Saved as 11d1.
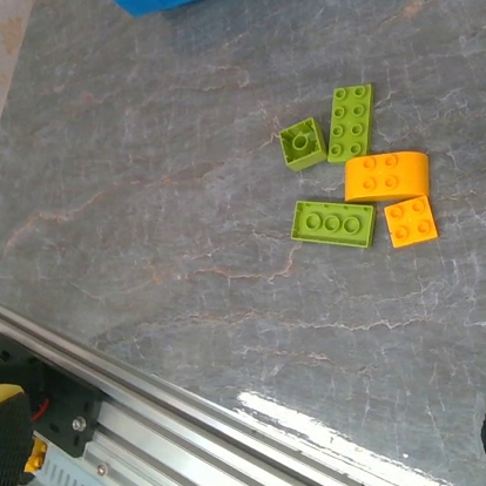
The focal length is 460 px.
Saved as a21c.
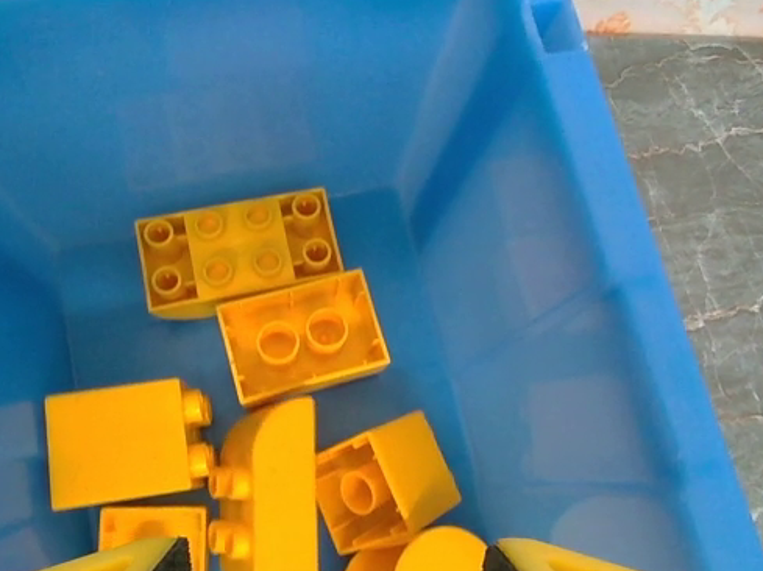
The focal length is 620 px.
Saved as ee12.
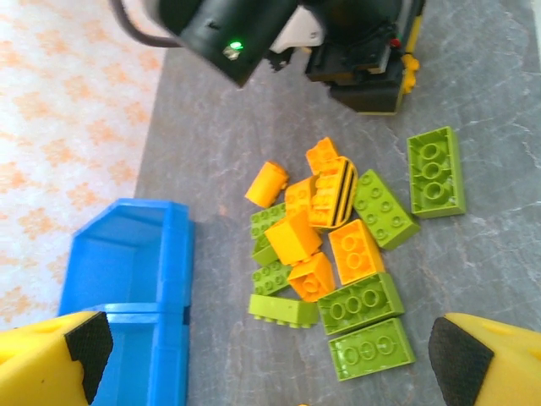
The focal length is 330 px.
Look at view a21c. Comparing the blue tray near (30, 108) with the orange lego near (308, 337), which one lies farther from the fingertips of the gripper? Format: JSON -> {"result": "blue tray"}
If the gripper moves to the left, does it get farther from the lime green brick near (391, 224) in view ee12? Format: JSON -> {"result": true}
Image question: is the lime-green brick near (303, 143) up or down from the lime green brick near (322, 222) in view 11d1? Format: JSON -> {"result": "up"}
